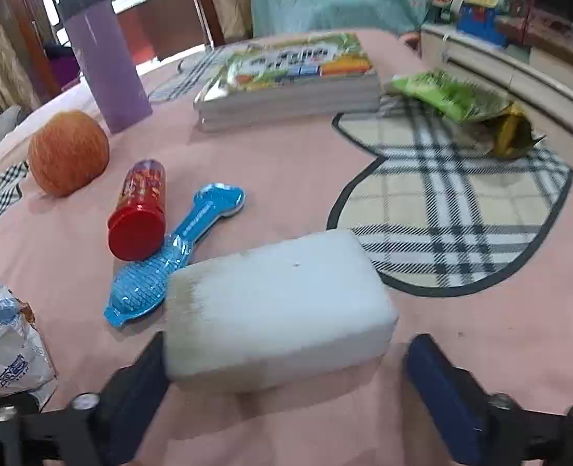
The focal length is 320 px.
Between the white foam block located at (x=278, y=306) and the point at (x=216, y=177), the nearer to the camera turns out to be the white foam block located at (x=278, y=306).
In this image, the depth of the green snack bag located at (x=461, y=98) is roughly 19.2 centimetres.
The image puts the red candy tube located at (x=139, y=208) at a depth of 14.8 centimetres.
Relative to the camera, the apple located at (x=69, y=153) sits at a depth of 24.5 centimetres.
